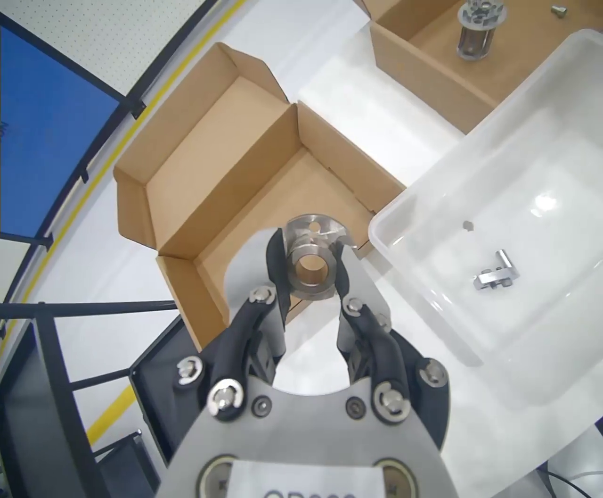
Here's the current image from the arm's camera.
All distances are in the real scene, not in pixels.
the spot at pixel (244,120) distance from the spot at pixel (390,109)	22.0 cm
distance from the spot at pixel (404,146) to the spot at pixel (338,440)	33.9 cm
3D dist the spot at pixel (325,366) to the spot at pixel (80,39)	206.0 cm
